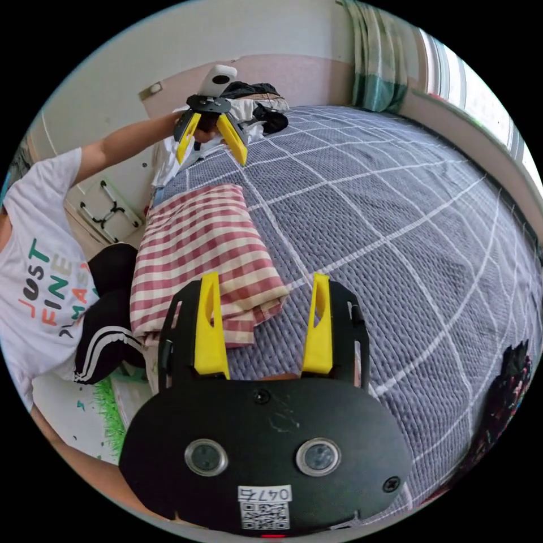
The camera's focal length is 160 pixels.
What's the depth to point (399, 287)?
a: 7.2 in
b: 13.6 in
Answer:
a
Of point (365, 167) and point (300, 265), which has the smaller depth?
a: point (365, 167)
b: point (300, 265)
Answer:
b
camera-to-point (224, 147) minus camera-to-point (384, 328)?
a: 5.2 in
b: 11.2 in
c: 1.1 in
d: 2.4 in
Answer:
b
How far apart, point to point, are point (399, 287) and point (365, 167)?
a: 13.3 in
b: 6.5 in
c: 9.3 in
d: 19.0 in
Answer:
a
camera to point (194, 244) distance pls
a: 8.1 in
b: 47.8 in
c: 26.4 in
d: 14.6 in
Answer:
a
